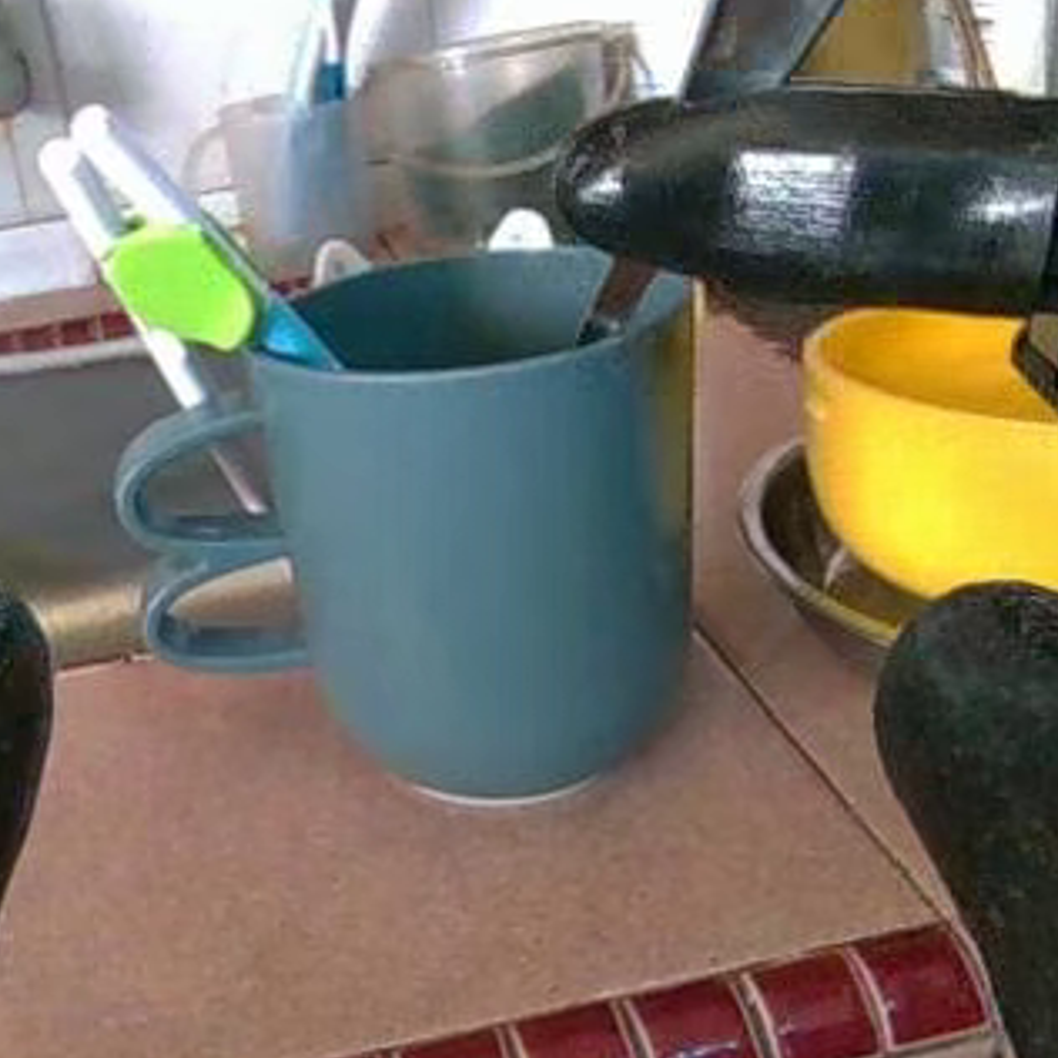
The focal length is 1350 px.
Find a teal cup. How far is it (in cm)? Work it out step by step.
Pixel: (477, 520)
Endpoints: (125, 523), (688, 523)
Apparent size = 688 - 125 = 563 px
Real size ~ 10.5 cm
Distance from the camera = focal length * real size / apparent size = 1350 * 10.5 / 563 = 25.2 cm
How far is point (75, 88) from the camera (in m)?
0.668
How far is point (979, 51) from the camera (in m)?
0.684
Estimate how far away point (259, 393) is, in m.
0.242
